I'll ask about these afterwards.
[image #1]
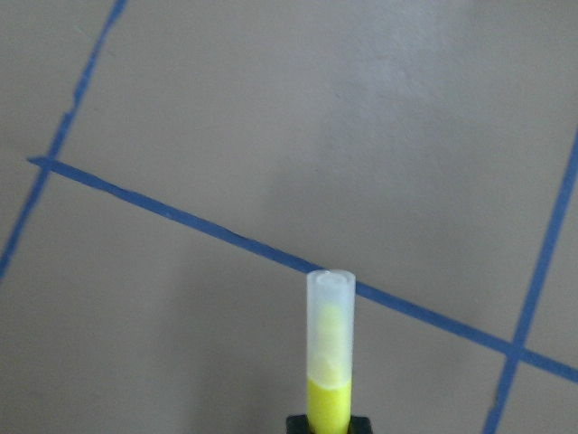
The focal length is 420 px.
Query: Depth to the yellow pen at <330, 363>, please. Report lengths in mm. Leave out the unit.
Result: 141
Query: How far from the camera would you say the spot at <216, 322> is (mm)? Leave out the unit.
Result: 330
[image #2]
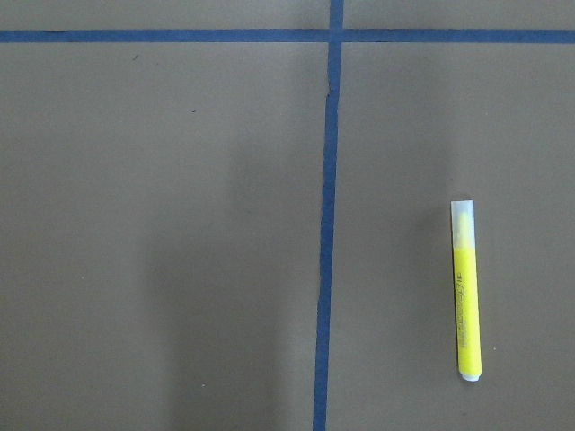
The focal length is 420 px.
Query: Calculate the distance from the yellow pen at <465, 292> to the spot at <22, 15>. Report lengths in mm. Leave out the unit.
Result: 419
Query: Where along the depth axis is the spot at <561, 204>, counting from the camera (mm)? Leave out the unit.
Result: 310
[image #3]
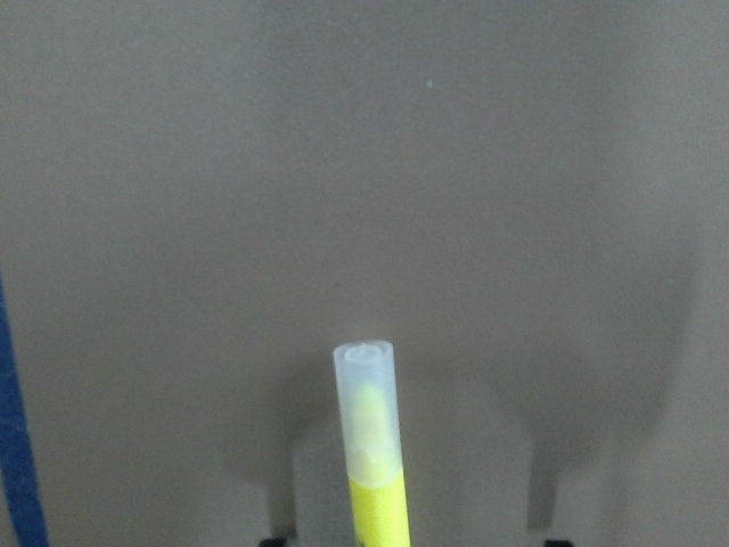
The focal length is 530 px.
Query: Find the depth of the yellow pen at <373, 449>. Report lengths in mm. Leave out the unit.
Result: 144
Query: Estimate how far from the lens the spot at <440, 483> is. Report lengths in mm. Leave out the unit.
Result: 158
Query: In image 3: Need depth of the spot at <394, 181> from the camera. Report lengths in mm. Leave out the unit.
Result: 137
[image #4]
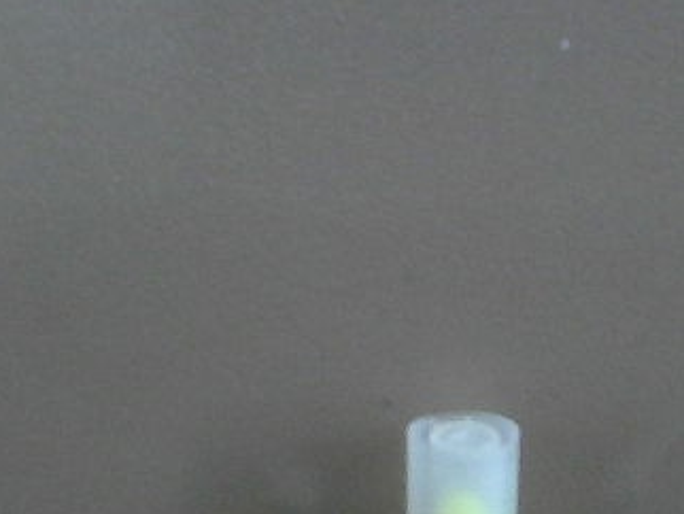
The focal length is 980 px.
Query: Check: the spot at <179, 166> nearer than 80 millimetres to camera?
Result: No.
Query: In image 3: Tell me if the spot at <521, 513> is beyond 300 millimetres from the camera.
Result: No.
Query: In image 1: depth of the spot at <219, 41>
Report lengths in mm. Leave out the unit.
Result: 357
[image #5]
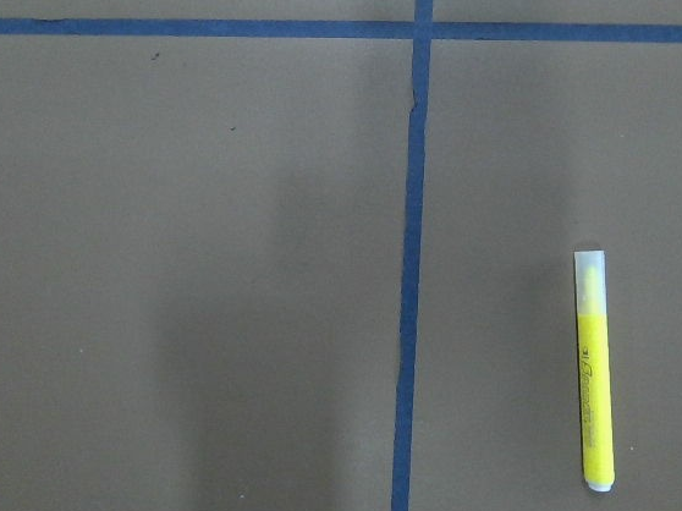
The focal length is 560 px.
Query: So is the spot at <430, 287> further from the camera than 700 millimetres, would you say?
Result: No.
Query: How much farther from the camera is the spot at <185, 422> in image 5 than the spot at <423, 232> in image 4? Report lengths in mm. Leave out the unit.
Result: 203
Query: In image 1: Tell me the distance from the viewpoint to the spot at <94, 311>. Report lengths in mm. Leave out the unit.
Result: 335
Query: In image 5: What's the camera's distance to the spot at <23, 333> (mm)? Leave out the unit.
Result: 352
